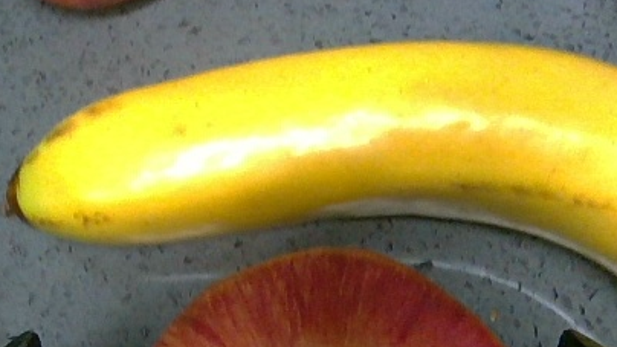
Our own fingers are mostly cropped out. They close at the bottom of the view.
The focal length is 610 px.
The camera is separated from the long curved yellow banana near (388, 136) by thirteen centimetres.
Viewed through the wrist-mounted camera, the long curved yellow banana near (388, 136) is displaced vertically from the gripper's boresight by two centimetres up.
